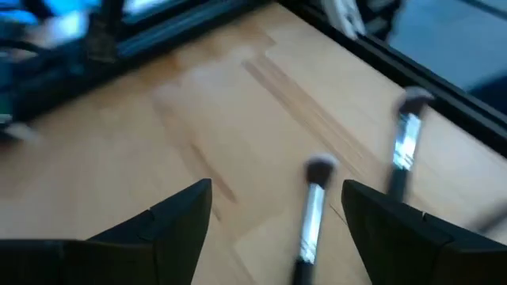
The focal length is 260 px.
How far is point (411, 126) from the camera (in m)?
0.193
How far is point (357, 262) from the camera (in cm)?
16.0
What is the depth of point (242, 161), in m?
0.212
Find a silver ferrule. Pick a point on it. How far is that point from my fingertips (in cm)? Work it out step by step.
Where the fingertips would meet: at (279, 189), depth ≈ 11.0 cm
Silver ferrule: at (314, 212), depth ≈ 17.6 cm
Ahead = object depth - fingertip depth = 17.6 - 11.0 = 6.6 cm
Right of the fingertips ≈ 3.0 cm
Down from the fingertips ≈ 2.8 cm
Distance = sqrt(ahead^2 + right^2 + down^2) = sqrt(6.6^2 + 3.0^2 + 2.8^2) = 7.8 cm
